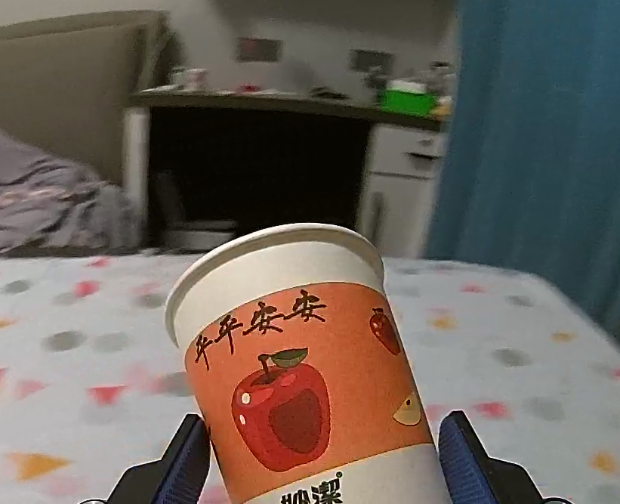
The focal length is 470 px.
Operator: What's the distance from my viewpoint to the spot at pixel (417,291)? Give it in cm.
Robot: about 51 cm
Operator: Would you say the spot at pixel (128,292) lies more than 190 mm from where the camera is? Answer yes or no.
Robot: yes
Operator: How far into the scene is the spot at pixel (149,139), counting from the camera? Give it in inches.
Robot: about 51 in
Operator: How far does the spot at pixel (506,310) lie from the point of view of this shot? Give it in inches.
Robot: about 19 in
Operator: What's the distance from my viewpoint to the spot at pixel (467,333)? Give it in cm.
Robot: about 43 cm
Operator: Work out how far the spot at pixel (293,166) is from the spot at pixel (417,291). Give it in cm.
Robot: about 106 cm
